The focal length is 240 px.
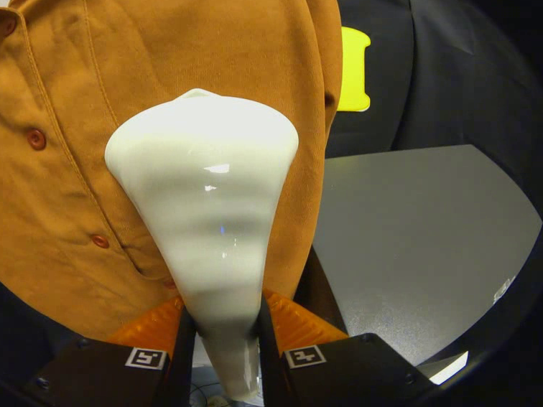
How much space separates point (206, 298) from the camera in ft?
0.341

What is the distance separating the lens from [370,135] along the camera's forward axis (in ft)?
2.755

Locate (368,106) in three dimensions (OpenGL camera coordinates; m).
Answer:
(0.372, 0.391, -0.741)

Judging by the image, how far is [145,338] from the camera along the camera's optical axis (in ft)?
0.248

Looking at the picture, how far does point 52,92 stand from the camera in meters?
0.072

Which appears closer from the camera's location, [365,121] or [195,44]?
[195,44]

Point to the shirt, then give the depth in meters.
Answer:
(106, 106), 0.093 meters

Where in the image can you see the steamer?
(203,213)

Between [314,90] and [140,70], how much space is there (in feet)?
0.332

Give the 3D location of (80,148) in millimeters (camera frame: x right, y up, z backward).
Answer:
(-107, 36, -99)

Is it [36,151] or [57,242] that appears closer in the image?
[36,151]

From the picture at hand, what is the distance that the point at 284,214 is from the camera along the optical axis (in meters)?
0.174

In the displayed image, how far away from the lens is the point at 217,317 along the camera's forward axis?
10.4cm

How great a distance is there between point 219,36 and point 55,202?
0.528 ft

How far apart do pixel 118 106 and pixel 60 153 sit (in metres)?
0.050

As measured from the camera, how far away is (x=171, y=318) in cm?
9.9

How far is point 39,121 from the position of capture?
0.248 ft

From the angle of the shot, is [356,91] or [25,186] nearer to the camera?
[25,186]

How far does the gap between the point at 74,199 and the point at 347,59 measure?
797 mm
